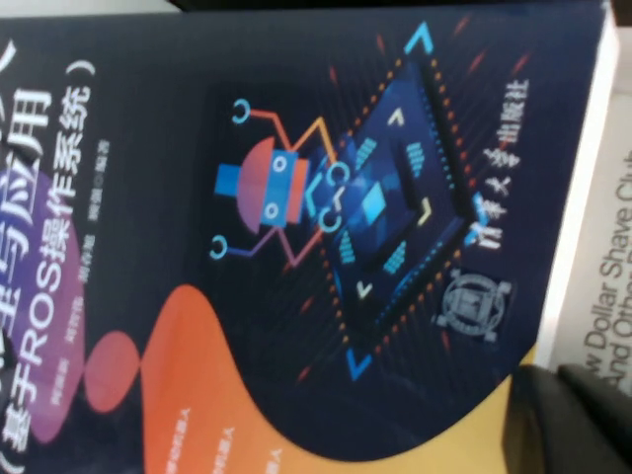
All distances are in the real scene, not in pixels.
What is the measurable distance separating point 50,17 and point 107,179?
6.8 cm

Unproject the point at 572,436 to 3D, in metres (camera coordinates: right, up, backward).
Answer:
(0.037, -0.027, -0.087)

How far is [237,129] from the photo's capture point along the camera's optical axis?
170mm

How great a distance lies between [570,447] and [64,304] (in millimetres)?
171

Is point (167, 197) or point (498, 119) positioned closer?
point (498, 119)

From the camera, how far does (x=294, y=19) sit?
0.163 m

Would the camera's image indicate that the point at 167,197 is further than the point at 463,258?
Yes

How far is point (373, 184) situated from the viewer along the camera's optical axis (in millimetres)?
146

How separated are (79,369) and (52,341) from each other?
0.017m

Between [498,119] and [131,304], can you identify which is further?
[131,304]

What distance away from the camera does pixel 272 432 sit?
0.158 meters

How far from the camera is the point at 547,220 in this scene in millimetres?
126

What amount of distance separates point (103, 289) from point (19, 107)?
8.3 cm

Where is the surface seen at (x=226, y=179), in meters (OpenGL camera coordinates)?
(-0.025, 0.020, -0.171)

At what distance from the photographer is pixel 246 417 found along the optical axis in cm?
16.3

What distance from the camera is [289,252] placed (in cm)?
15.8

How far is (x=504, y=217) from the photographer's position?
13.0 cm

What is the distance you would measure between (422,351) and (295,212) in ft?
0.159

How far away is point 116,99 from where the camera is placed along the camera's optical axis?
19.8 cm

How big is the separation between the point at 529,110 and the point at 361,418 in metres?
0.080

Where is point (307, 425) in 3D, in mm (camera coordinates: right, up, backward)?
(-2, -44, -152)
